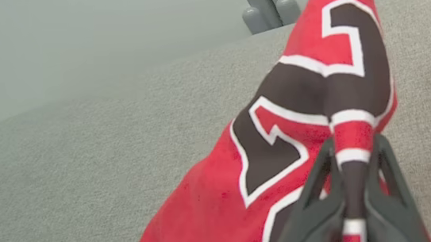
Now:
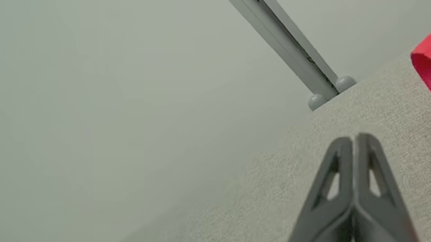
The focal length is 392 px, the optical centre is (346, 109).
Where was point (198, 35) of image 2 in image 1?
out of view
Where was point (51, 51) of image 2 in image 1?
out of view
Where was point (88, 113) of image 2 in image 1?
out of view
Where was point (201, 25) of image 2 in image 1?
out of view
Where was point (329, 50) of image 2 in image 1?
out of view
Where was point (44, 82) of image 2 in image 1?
out of view
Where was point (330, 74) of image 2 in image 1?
out of view
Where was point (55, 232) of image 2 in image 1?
out of view
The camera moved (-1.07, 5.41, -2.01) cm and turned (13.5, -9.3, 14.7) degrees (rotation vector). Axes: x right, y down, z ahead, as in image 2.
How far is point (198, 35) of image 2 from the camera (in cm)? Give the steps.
In image 1: out of view, so can't triangulate
Depth ~ 73.9 cm
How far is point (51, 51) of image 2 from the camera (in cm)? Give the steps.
In image 1: out of view, so can't triangulate
Depth ~ 73.3 cm
